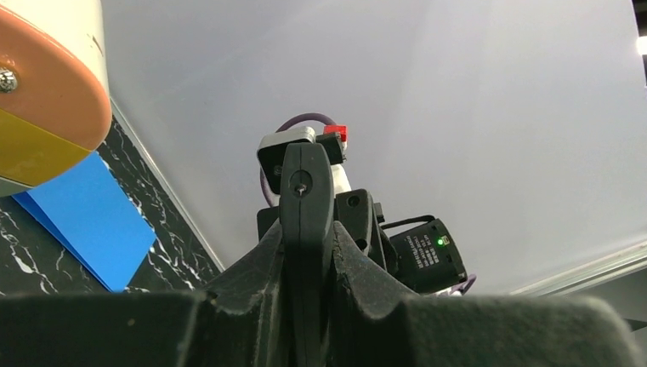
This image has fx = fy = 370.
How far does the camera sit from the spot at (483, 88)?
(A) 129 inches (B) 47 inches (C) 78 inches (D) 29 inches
D
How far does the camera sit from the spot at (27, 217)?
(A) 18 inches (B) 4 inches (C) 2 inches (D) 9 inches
A
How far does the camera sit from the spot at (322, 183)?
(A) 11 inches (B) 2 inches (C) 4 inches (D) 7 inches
C
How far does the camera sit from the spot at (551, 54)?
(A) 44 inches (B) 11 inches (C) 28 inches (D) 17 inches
C
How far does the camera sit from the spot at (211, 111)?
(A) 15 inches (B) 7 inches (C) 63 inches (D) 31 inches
D
